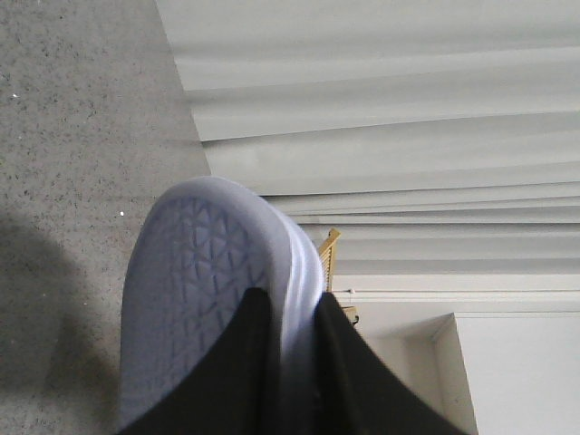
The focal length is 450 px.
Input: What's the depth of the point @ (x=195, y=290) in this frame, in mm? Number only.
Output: 166
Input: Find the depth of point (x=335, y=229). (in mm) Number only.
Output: 1084
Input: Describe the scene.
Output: A rounded, greyish object stands out in the foreground, with dark, blurry shapes at the bottom of the view. Behind it is a speckled surface, with large pale stepped shapes along the right and a small yellowish item partly hidden behind the object.
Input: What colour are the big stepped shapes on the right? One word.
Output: White
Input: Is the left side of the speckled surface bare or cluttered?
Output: The left side of the speckled surface is bare.
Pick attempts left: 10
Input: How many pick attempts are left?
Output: There are 10 pick attempts left.
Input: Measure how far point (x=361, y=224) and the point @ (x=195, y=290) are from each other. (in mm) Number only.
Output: 1036
